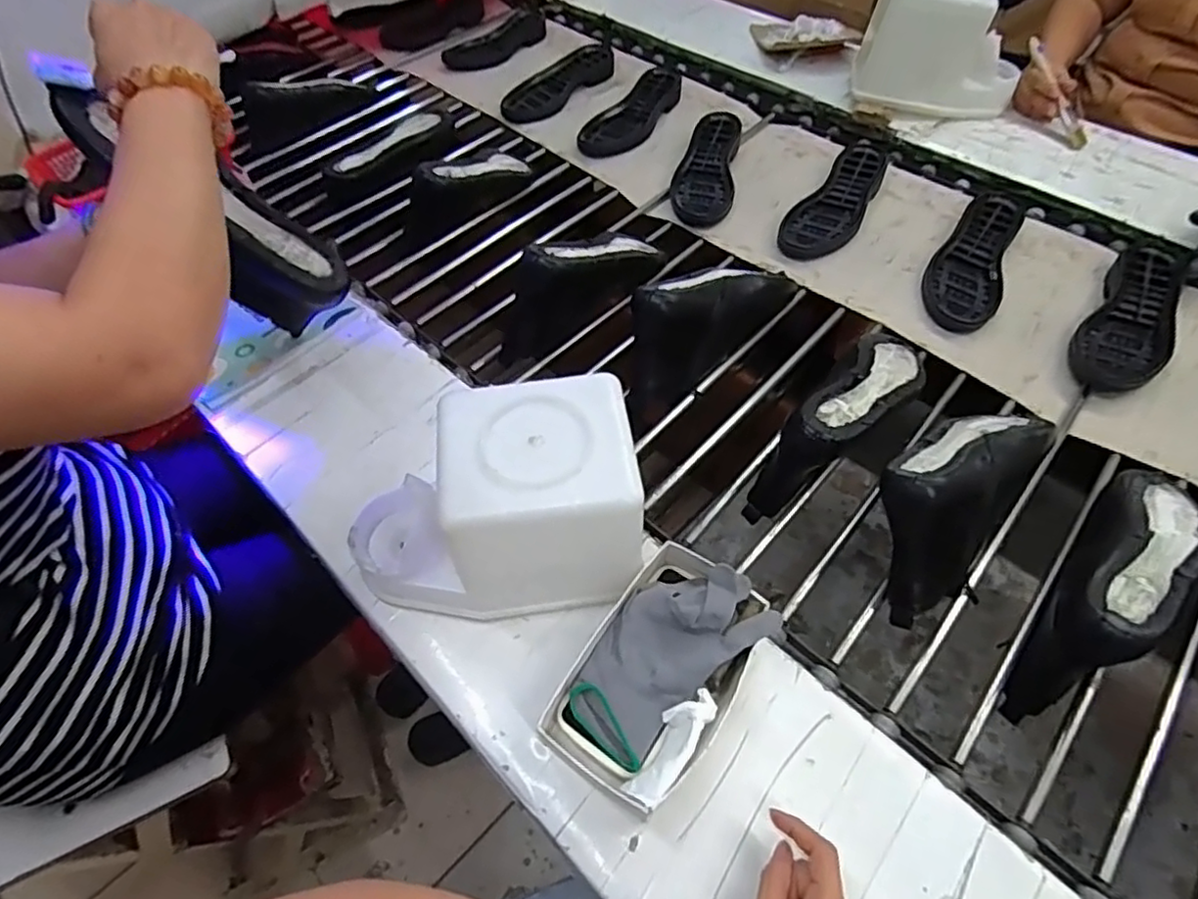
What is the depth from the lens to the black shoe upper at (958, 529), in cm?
61.9
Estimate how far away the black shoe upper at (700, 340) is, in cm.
76.8
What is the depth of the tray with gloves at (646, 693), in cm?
50.2
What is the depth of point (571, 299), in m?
0.768
